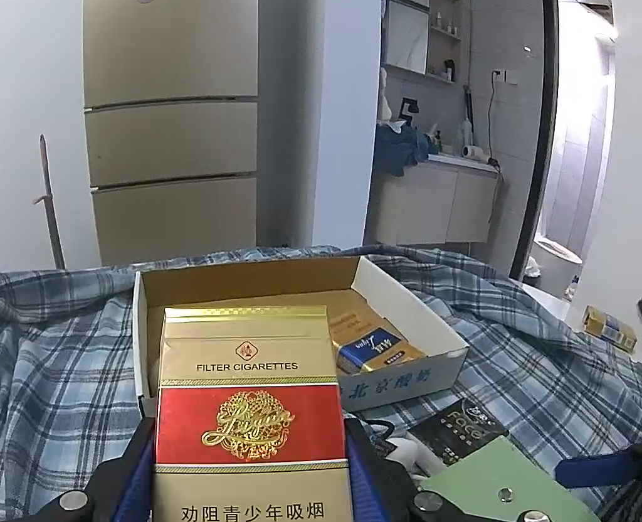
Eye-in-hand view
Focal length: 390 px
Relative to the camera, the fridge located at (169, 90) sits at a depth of 100.1 centimetres.
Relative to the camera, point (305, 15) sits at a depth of 130.0 centimetres.
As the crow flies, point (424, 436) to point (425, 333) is 12.6 centimetres.
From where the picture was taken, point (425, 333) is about 33.3 centimetres away.
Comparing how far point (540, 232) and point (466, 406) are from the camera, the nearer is point (466, 406).
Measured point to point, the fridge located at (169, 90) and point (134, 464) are 114.9 centimetres apart.
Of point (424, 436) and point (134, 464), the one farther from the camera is point (424, 436).
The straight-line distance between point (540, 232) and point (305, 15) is 220.9 centimetres.
